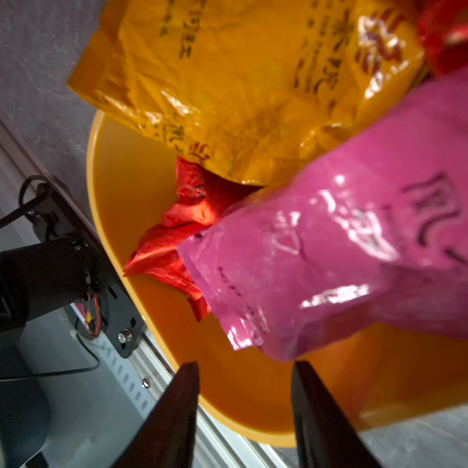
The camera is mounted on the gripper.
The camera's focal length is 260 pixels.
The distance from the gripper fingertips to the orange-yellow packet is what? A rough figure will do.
approx. 4 inches
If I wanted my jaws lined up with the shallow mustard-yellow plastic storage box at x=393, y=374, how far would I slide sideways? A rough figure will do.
right 2 inches
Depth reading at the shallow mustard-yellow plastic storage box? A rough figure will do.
approx. 3 inches
